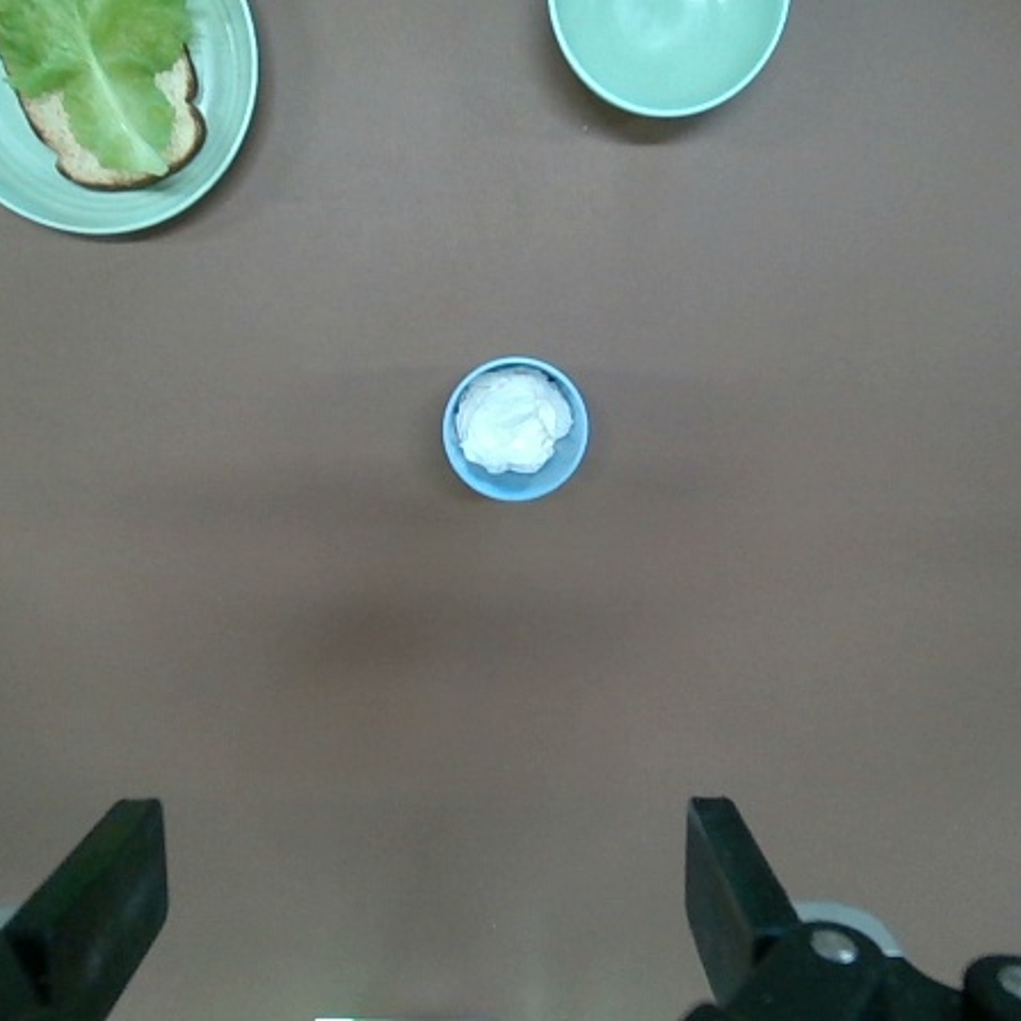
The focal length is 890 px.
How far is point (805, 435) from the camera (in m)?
0.590
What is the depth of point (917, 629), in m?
0.621
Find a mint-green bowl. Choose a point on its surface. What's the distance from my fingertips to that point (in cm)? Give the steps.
Where the fingertips would meet: at (429, 817), depth ~ 16.4 cm
Mint-green bowl: at (668, 14), depth ~ 52.4 cm
Ahead = object depth - fingertip depth = 52.4 - 16.4 = 36.0 cm
Right of the fingertips ~ 12.0 cm
Down from the fingertips ~ -34.1 cm
Straight-line distance = sqrt(ahead**2 + right**2 + down**2) = sqrt(36.0**2 + 12.0**2 + (-34.1)**2) = 51.0 cm
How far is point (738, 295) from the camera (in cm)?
57.0
